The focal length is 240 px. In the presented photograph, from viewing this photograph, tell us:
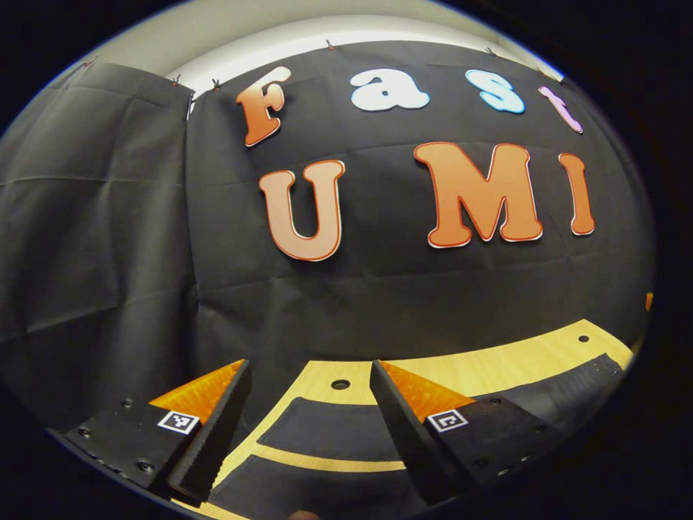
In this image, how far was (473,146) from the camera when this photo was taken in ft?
1.726

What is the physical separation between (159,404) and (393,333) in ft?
2.170

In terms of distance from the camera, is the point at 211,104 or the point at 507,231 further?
the point at 211,104

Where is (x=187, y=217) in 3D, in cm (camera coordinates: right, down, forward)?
(-52.8, -16.9, 63.2)

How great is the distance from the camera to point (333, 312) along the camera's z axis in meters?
0.679

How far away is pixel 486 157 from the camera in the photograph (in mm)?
518

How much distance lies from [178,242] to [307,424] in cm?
69.6

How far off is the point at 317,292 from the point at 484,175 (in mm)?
633

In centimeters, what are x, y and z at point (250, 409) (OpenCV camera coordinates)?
(-32.7, 63.4, 63.1)

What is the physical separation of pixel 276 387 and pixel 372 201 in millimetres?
767

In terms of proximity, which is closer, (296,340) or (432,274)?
(432,274)

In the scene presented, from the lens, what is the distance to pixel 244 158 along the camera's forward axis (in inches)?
26.68

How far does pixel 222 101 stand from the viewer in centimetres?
66.1

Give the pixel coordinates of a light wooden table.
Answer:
(498, 365)

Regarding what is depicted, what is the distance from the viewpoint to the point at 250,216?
2.224 feet

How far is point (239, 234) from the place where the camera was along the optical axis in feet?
2.191

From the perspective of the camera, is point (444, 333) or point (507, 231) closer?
point (507, 231)

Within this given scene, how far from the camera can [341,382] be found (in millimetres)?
557
